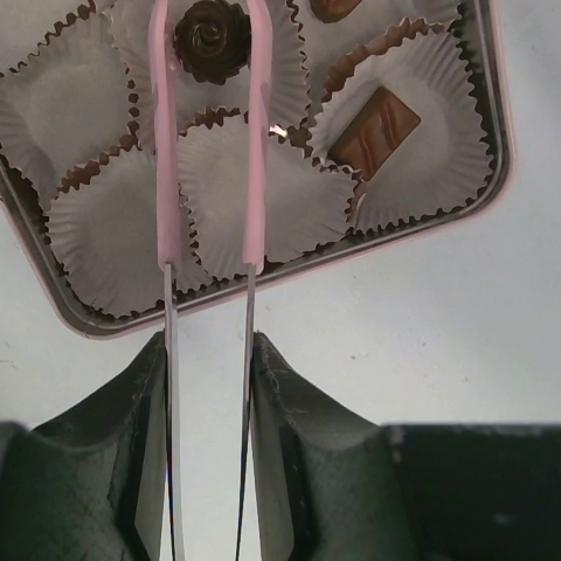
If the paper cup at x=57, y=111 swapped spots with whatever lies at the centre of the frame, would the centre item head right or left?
Left.

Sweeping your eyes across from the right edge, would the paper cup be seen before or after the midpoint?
After.

